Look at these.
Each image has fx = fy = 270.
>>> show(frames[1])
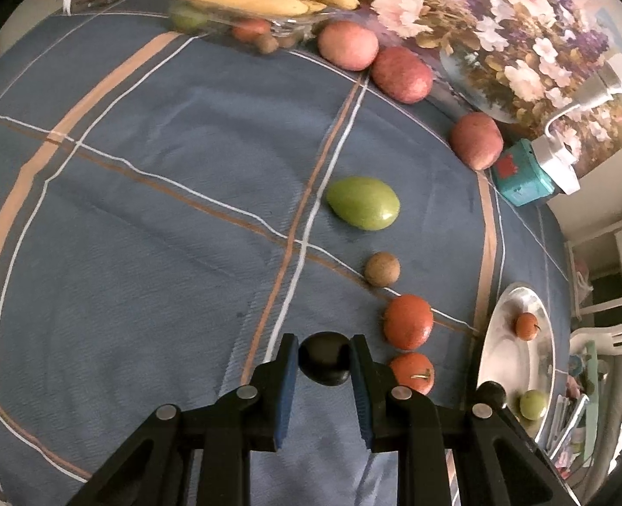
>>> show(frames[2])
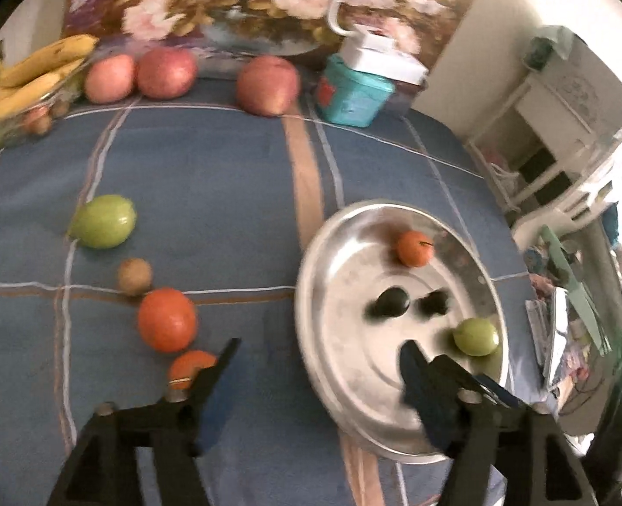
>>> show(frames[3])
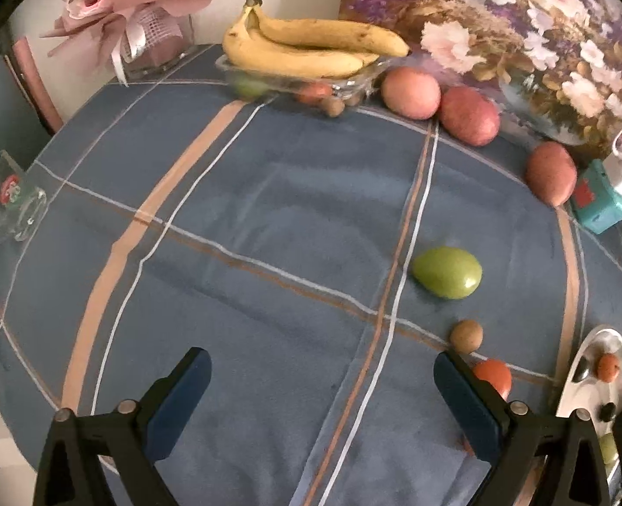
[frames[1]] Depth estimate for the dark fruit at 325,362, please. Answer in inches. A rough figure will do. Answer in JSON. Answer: {"answer_in": 4}
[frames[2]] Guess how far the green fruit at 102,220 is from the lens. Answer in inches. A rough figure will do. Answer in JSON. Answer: {"answer_in": 6}
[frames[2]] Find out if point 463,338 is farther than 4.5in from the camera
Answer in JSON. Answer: {"answer": true}
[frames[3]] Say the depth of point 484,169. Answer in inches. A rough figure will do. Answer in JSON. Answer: {"answer_in": 10}
